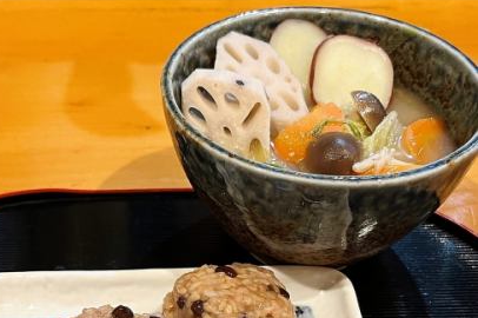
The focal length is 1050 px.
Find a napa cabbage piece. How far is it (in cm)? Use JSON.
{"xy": [384, 136], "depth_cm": 44.4}
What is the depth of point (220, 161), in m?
0.39
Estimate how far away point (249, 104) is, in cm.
41.5
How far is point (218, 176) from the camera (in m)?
0.40
